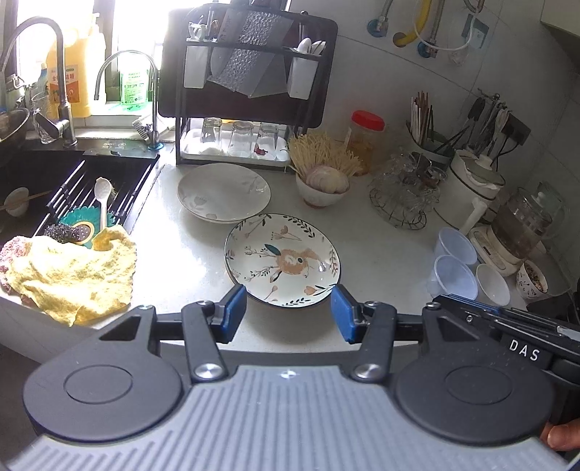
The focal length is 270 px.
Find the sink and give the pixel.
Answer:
(43, 180)

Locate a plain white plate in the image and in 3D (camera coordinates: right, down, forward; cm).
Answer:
(224, 190), at (-14.0, -7.9, 56.3)

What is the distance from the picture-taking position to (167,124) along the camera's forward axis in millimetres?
663

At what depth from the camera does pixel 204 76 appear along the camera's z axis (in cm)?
47.4

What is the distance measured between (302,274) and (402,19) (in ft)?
2.258

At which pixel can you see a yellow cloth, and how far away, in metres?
(73, 272), 0.324 metres

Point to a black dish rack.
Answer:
(260, 46)

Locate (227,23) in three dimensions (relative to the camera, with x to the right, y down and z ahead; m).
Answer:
(-0.121, -0.392, 0.401)

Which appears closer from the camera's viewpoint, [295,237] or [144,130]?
[295,237]

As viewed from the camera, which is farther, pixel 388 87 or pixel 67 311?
pixel 388 87

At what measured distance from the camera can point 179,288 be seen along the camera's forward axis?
14.84 inches

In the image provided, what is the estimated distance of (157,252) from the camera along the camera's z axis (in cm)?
41.3

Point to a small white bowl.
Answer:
(493, 284)

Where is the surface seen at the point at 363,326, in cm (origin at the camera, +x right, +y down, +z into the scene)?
(2.9, 3.9, 10.1)

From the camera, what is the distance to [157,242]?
428mm

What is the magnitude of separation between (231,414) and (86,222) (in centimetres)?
65.0

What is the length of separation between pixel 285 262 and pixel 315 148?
260mm

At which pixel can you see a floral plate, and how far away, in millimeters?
(283,259), 445 millimeters

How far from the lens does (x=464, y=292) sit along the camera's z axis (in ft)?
1.558

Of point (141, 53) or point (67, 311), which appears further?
point (141, 53)

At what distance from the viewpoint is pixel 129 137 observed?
2.124 ft

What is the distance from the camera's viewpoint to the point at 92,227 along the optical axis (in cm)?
49.6

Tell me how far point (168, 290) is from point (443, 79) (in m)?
0.888
